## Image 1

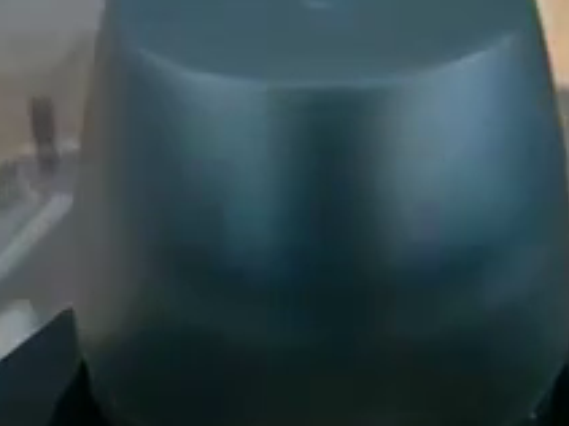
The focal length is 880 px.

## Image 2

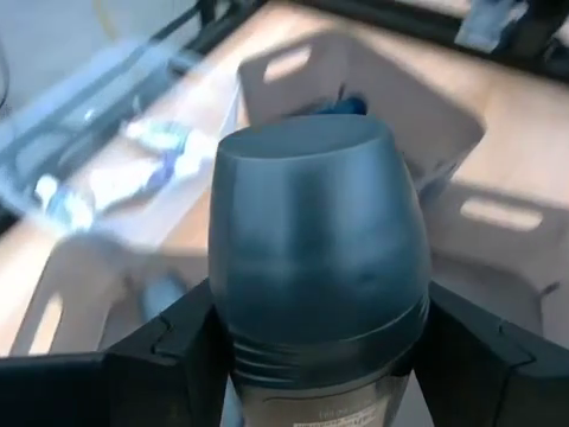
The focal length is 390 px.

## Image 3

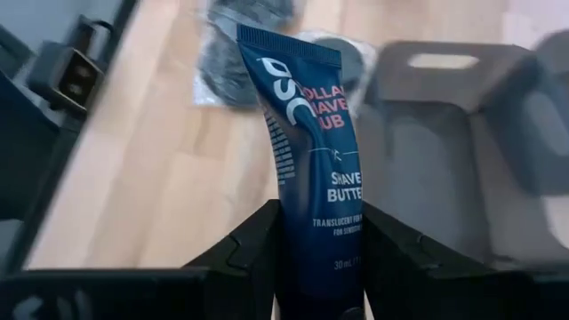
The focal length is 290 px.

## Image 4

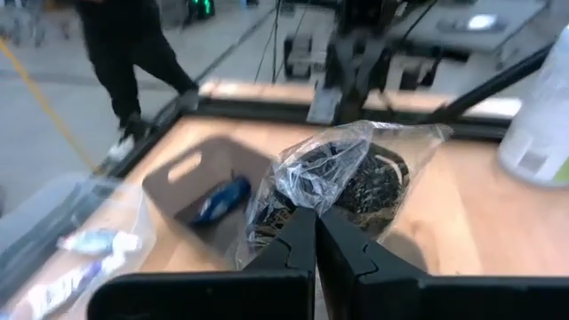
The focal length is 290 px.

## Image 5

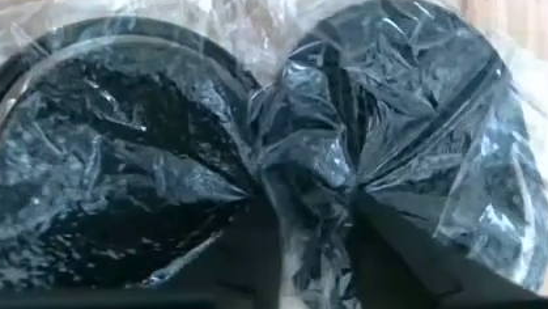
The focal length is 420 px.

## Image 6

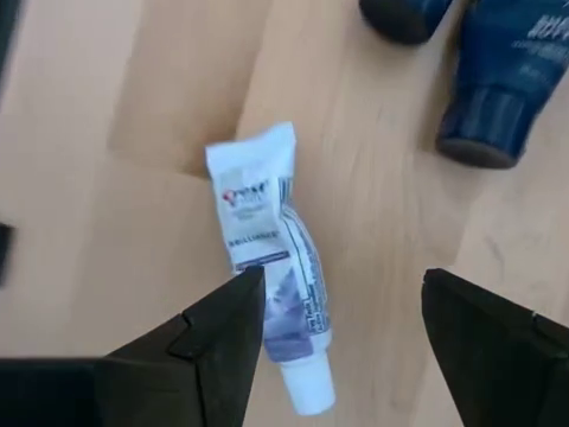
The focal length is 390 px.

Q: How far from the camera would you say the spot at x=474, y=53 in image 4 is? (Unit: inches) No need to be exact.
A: ~29 inches
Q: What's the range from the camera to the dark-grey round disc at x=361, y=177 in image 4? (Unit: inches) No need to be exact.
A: ~5 inches
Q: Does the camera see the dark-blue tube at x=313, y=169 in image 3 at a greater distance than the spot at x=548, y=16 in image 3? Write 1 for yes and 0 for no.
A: 0
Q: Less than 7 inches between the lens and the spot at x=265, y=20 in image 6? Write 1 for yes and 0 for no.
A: 1
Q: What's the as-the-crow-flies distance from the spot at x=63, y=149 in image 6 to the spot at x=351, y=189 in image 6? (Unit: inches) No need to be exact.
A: ~4 inches
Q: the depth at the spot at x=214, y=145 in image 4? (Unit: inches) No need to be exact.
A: ~17 inches
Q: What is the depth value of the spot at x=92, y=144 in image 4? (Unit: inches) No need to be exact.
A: ~83 inches
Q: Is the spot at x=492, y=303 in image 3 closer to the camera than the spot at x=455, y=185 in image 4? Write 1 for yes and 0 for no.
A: 1
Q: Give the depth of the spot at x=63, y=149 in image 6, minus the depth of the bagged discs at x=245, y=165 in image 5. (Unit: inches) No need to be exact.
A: 2 inches
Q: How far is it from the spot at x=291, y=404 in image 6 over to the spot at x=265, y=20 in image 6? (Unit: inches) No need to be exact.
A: ~6 inches
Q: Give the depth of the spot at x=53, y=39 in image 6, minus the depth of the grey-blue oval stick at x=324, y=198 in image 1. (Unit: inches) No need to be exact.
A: 3 inches
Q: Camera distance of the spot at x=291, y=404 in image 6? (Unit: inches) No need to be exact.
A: ~6 inches
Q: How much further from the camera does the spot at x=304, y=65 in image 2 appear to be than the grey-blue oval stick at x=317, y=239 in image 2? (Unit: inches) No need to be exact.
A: ~13 inches
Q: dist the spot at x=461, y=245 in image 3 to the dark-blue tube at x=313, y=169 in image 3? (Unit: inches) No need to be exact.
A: ~10 inches
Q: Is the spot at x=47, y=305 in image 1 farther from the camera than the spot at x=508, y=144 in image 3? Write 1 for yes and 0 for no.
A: 0
